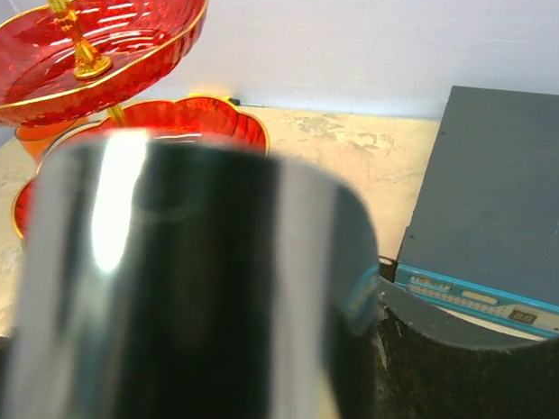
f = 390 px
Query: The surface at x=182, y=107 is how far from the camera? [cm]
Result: approx. 33.8cm
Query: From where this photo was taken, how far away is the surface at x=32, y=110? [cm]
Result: approx. 18.0cm
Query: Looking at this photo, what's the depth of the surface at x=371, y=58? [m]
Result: approx. 0.526m
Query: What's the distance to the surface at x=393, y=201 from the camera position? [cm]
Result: approx. 43.0cm
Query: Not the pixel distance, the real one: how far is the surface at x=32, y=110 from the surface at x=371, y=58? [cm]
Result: approx. 44.7cm
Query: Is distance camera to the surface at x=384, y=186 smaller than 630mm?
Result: yes
